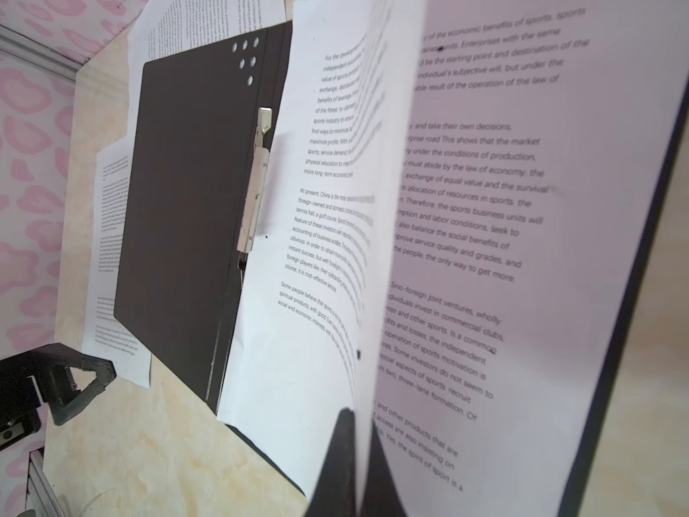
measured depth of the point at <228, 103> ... 0.265 m.
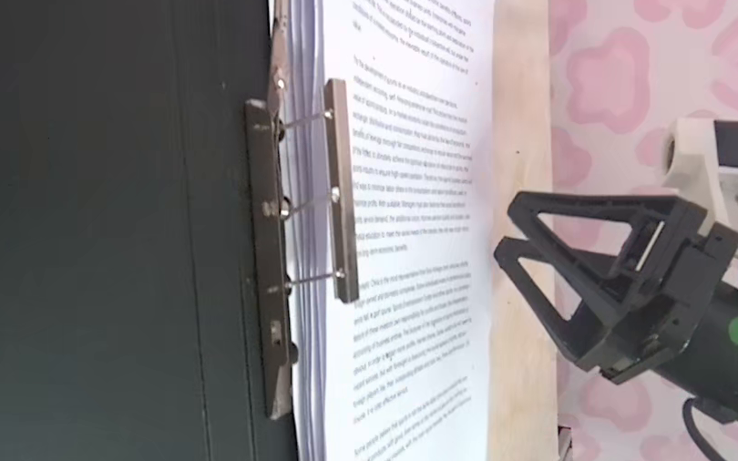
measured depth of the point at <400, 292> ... 0.297 m.
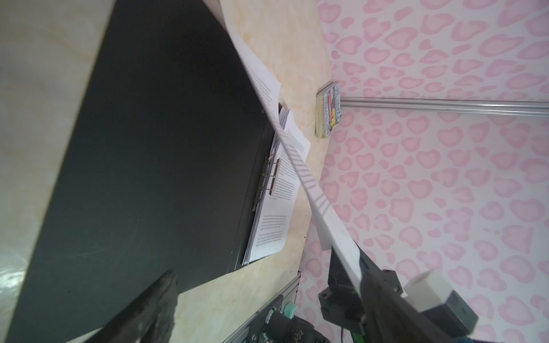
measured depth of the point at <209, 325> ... 0.316 m.
